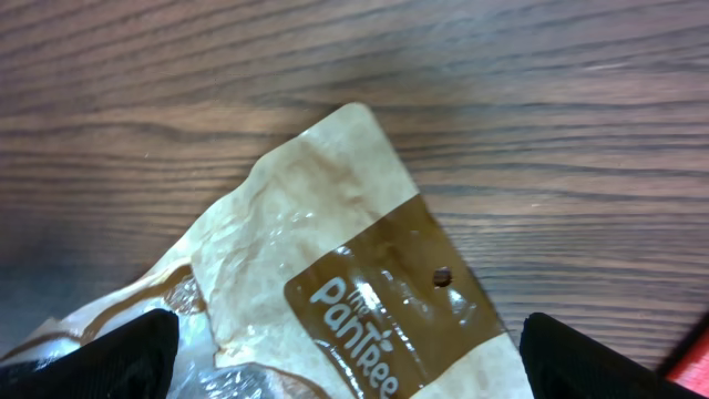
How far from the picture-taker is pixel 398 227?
14.5cm

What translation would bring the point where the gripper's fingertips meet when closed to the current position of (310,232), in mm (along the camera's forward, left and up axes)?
(53, 16, 21)

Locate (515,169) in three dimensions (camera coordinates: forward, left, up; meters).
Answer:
(0.133, -0.061, 0.011)

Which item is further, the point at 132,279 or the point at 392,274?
the point at 132,279

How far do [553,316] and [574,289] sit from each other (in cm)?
1.4

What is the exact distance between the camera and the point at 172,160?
15.5 centimetres

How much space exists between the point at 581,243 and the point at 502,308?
4.0cm

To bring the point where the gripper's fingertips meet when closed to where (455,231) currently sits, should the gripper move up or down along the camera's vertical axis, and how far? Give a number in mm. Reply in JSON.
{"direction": "up", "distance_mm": 22}

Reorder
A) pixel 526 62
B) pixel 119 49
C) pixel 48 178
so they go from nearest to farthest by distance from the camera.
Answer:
1. pixel 526 62
2. pixel 119 49
3. pixel 48 178

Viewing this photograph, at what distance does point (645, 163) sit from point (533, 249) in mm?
48

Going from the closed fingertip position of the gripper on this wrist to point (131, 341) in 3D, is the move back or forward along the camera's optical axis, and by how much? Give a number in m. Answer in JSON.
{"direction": "back", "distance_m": 0.019}

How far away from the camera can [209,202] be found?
158mm

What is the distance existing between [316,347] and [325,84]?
110 millimetres

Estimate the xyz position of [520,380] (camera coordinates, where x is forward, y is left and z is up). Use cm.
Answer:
(15.1, -7.2, -7.8)

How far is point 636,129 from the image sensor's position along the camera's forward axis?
0.403ft

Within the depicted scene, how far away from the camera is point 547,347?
0.08 m

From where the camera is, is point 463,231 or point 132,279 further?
point 132,279

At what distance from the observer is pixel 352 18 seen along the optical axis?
5.09 inches

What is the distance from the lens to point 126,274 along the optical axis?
0.574ft

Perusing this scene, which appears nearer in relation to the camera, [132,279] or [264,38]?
[264,38]

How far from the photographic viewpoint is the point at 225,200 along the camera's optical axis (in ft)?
0.51

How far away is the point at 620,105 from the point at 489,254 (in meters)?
0.07

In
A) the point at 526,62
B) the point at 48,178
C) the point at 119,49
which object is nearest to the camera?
the point at 526,62

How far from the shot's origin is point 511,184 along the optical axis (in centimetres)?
13.4

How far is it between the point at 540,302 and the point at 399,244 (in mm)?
61

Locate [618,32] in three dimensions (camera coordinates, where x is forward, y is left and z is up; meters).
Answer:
(0.117, -0.088, 0.054)

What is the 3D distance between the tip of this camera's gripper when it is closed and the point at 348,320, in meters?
0.06
